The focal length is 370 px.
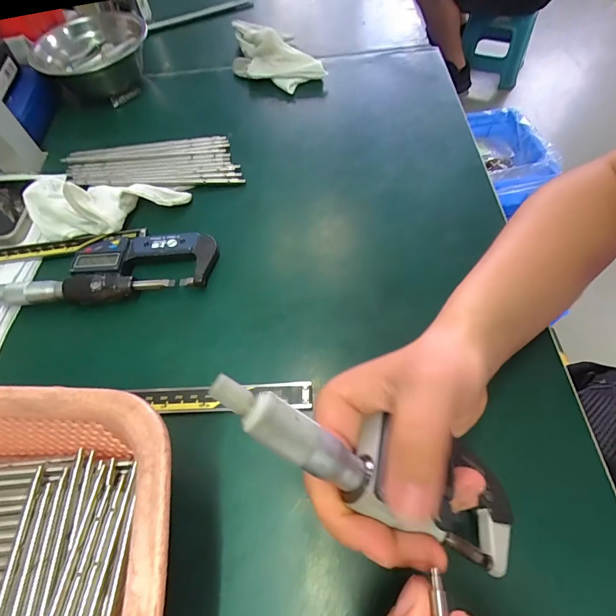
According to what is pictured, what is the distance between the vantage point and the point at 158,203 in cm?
32.6

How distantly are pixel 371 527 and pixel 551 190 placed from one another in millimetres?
241

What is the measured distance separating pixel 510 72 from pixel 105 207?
1.720 metres

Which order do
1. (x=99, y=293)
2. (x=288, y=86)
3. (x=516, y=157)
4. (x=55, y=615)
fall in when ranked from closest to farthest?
(x=55, y=615) → (x=99, y=293) → (x=288, y=86) → (x=516, y=157)

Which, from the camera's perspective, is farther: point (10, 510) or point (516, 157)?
point (516, 157)

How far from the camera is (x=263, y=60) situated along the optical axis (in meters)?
0.401

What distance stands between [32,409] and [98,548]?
74 millimetres

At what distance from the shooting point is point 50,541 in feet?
0.608

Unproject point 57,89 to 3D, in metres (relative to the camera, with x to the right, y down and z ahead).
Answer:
(-0.270, -0.236, 0.402)

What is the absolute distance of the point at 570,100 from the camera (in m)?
1.690

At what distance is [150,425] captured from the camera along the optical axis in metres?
0.169

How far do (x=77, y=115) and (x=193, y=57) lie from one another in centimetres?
17.6

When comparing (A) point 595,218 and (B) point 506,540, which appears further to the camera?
(A) point 595,218

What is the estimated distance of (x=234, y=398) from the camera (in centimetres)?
14.0

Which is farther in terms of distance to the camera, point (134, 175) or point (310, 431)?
point (134, 175)

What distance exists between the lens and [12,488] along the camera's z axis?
20.9cm

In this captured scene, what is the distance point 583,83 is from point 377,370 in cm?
223.1

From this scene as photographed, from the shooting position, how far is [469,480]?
163mm

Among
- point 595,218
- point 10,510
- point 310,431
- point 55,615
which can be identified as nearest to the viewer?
point 310,431

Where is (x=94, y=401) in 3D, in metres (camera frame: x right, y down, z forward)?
(-0.101, 0.044, 0.177)

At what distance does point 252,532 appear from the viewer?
21.0cm

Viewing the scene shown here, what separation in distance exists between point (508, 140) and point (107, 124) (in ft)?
3.340

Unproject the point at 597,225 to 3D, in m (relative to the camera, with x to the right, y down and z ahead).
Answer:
(0.191, -0.055, 0.246)
